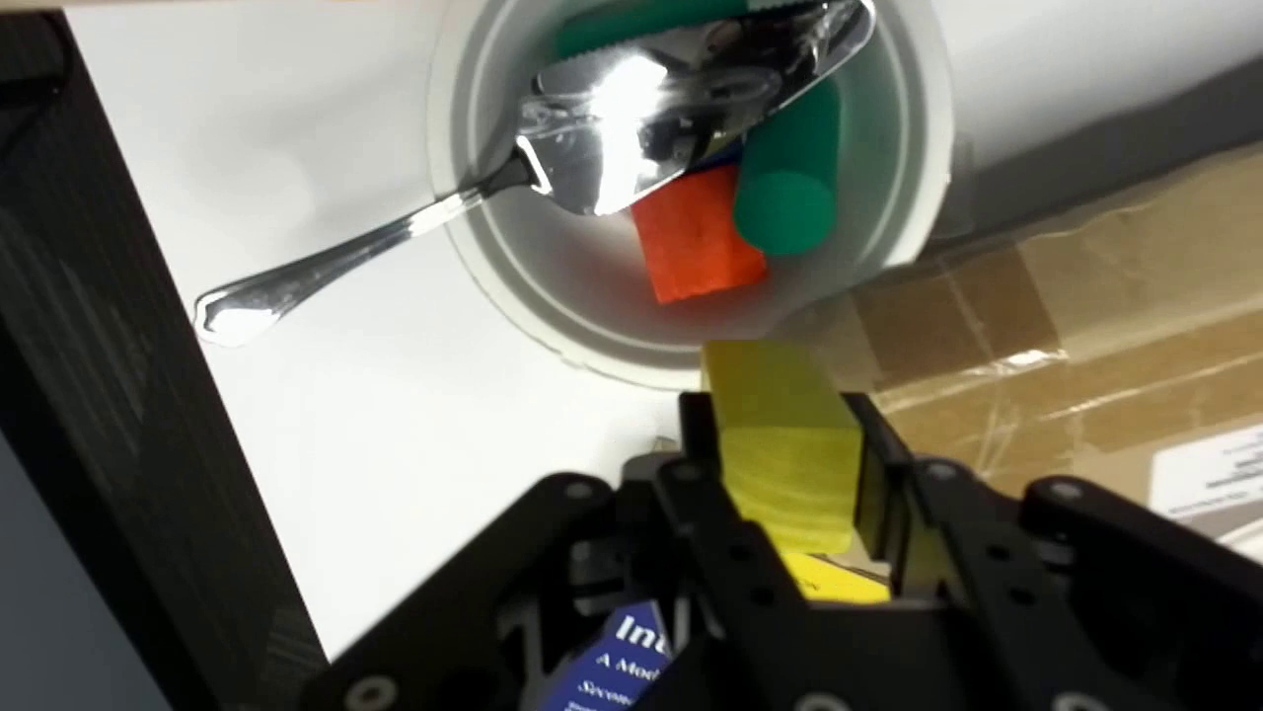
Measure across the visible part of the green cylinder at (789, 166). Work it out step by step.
Actual span ~ 2.7 cm
Edges: (742, 164), (837, 169)
Apparent span = sqrt((837 - 742)**2 + (169 - 164)**2) = 95 px
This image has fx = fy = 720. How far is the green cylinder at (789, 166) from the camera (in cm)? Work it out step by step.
Distance = focal length * actual span / apparent span = 720 * 2.7 / 95 = 20.5 cm
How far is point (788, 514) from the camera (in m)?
0.149
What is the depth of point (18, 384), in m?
1.422
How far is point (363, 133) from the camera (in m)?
0.280
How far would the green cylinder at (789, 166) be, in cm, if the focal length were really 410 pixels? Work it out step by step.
Distance = focal length * actual span / apparent span = 410 * 2.7 / 95 = 11.7 cm
